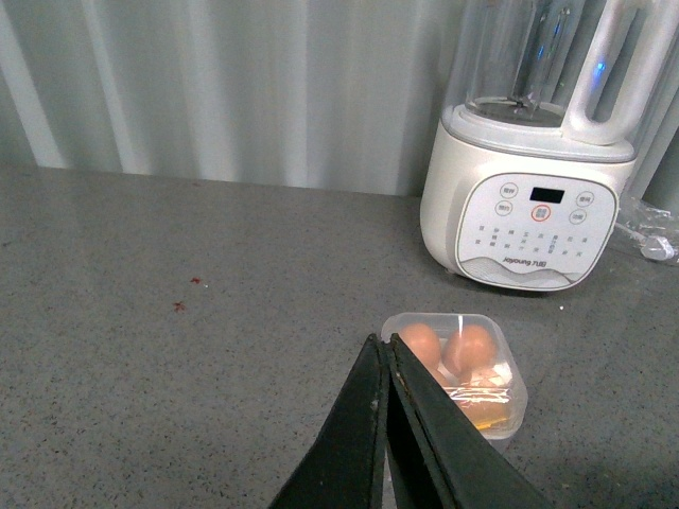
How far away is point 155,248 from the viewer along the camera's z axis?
52.7 cm

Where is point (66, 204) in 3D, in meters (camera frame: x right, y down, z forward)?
(-0.408, -0.085, 0.628)

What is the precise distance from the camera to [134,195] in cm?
66.7

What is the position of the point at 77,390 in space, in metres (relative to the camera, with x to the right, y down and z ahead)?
(-0.207, 0.103, 0.333)

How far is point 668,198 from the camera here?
2.013ft

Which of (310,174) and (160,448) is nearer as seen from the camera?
(160,448)

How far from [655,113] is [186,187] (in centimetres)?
70.4

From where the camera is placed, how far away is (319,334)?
40.7 cm

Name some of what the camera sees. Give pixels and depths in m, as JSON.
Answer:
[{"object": "box", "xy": [459, 370], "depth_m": 0.321}]

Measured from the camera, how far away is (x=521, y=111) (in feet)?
1.446

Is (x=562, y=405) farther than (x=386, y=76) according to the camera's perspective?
No

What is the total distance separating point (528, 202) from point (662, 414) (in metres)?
0.210

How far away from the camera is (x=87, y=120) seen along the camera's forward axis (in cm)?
66.8

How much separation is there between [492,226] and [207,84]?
46.4cm

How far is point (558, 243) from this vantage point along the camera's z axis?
0.423 metres

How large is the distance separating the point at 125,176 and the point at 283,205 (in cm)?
29.5

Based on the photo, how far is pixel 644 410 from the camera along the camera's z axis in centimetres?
34.8

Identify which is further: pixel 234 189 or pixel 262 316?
pixel 234 189
